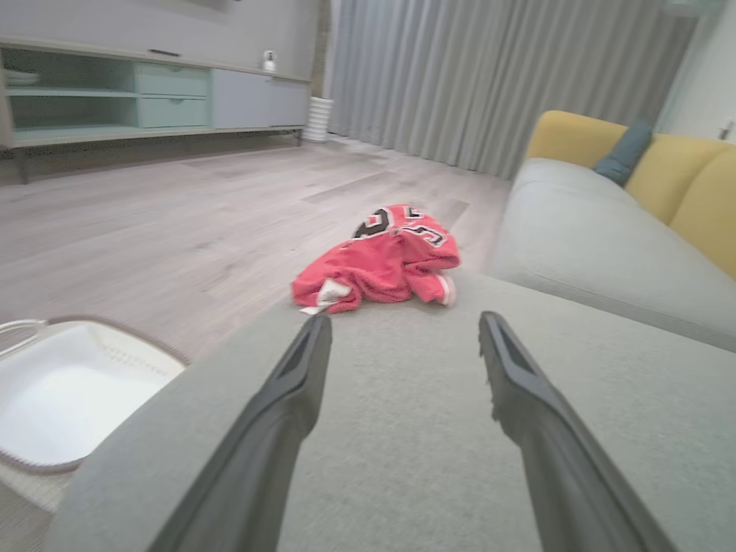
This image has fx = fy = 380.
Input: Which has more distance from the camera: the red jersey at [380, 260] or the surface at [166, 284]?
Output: surface at [166, 284]
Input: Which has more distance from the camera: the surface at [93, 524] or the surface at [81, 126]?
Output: surface at [81, 126]
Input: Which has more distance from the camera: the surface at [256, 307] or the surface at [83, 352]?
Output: surface at [256, 307]
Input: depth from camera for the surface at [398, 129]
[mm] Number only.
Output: 3857
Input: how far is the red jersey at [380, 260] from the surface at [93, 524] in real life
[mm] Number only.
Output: 314
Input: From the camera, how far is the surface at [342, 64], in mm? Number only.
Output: 3853
